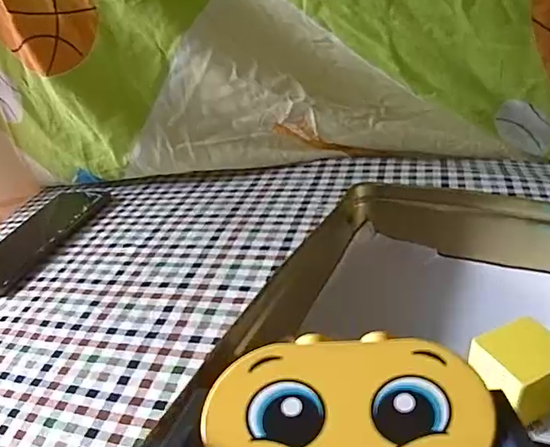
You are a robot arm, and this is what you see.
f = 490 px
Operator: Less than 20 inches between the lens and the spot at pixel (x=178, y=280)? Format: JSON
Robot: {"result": true}
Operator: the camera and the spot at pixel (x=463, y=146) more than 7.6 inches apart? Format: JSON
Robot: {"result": true}
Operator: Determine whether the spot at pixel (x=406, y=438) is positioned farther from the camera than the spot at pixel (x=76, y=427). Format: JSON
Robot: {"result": false}
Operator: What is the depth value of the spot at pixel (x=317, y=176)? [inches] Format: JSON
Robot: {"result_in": 17.2}
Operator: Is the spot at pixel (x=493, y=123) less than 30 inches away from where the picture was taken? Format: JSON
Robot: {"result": true}
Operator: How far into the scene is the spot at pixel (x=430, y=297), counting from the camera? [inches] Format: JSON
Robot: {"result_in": 9.9}
